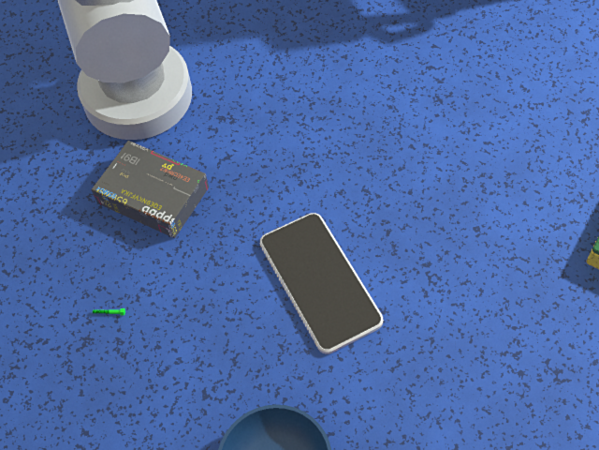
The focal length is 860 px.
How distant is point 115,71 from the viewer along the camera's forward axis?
84.9cm

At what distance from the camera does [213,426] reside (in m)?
0.776

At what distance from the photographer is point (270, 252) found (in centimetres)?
85.2

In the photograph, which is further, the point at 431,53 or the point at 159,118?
the point at 431,53

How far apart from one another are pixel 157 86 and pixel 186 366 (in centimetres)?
30.3

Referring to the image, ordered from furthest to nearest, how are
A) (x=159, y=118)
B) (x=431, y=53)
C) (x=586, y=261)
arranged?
1. (x=431, y=53)
2. (x=159, y=118)
3. (x=586, y=261)

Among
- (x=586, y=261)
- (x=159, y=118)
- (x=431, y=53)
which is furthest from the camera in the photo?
(x=431, y=53)

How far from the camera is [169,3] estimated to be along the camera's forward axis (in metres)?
1.036

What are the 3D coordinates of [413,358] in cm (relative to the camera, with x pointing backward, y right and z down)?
(-79.9, 10.6, 12.4)

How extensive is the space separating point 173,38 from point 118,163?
197mm

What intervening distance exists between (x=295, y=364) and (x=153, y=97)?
0.327m

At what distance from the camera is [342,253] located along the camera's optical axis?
0.848m

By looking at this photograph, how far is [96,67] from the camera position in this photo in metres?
0.836

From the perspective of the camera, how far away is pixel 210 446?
30.18 inches

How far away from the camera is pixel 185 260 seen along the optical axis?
861mm

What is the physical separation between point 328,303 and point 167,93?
290mm

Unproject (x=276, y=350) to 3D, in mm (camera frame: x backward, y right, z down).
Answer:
(-809, -21, 117)

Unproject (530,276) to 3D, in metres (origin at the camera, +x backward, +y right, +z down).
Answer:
(-0.836, 0.226, 0.050)

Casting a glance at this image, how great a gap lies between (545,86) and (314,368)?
1.365 feet

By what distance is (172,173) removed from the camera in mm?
880

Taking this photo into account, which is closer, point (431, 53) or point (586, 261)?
point (586, 261)

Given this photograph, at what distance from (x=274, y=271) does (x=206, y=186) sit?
0.396 feet
